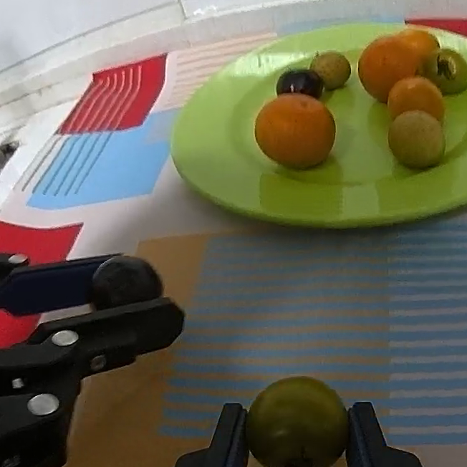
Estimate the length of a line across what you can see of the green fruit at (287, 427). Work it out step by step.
True size: about 2.5 cm
Edges: (246, 427), (348, 427)
Apparent size = 348 - 246 = 102 px
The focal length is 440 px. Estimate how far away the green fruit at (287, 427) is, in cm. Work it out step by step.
Distance = focal length * true size / apparent size = 440 * 2.5 / 102 = 10.8 cm
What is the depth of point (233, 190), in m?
0.206
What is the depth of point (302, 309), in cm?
17.8
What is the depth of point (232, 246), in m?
0.206
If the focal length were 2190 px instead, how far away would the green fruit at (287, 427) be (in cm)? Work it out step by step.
Distance = focal length * true size / apparent size = 2190 * 2.5 / 102 = 53.7 cm
